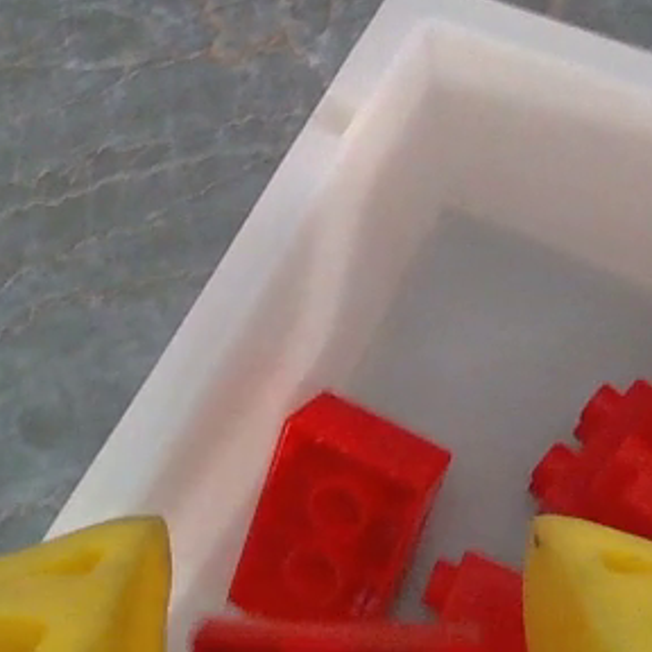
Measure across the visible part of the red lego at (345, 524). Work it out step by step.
Physical size ≈ 3.3 cm
Edges: (261, 491), (412, 551)
Apparent size = √((412 − 261)² + (551 − 491)²) = 162 px
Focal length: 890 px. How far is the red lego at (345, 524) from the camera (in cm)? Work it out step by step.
Distance = focal length × physical size / apparent size = 890 × 3.3 / 162 = 18.1 cm
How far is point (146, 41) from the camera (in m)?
0.276
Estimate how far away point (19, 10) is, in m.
0.289
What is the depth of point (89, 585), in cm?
7.5
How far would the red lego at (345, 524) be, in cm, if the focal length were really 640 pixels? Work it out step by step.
Distance = focal length × physical size / apparent size = 640 × 3.3 / 162 = 13.0 cm
